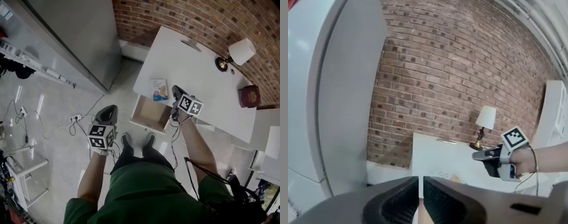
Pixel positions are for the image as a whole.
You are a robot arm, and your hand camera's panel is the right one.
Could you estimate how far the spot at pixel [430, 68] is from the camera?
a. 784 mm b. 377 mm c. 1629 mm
a.
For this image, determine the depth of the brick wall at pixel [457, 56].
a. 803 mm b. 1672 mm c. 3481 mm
a.
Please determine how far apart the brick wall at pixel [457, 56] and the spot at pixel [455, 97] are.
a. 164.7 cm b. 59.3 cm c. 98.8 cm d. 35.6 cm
d.
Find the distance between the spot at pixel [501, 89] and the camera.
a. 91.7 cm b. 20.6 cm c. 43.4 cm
a.
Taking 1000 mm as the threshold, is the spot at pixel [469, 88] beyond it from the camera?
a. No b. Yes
a.
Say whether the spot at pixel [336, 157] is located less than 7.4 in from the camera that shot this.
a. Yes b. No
b.
